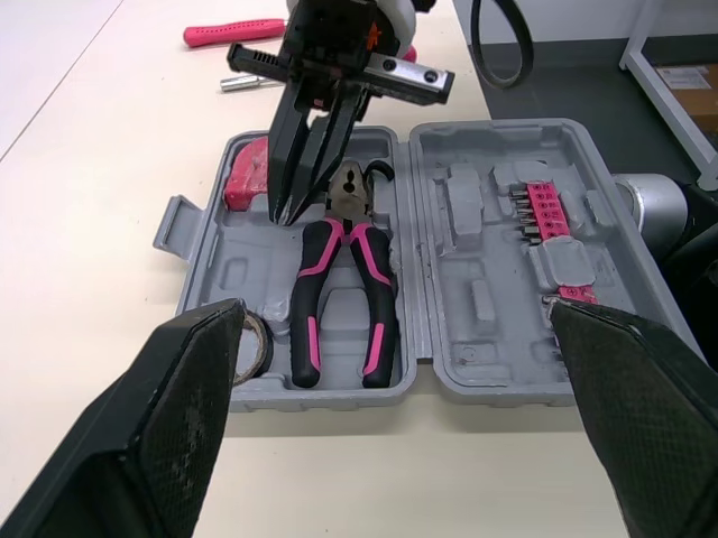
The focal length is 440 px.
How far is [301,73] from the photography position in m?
0.203

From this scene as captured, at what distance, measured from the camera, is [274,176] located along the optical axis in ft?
0.680

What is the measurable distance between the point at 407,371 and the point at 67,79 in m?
0.444

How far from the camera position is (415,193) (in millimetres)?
266

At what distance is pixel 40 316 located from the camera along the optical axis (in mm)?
248

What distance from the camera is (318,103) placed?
0.218m

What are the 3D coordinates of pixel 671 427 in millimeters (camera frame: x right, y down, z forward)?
(44, 23, 63)

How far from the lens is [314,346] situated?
20.8 cm

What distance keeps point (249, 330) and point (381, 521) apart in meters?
0.109

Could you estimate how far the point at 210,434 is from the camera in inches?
3.06

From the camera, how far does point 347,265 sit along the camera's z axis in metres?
0.253

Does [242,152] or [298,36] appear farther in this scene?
[242,152]

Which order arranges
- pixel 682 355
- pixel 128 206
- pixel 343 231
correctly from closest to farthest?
pixel 682 355 → pixel 343 231 → pixel 128 206

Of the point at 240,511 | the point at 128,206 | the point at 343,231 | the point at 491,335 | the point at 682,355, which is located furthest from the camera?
the point at 128,206

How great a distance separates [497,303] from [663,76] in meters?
1.752

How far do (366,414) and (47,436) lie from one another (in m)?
0.152

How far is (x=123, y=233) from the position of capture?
285 millimetres

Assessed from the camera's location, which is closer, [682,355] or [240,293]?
[682,355]

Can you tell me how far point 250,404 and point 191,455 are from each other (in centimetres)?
13.4

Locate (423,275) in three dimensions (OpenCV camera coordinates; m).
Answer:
(0.032, 0.003, 0.233)

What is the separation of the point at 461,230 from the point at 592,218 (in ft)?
0.241

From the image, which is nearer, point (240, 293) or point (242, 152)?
point (240, 293)

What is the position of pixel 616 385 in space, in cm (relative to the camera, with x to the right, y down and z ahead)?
(4.4, 2.0, 7.6)
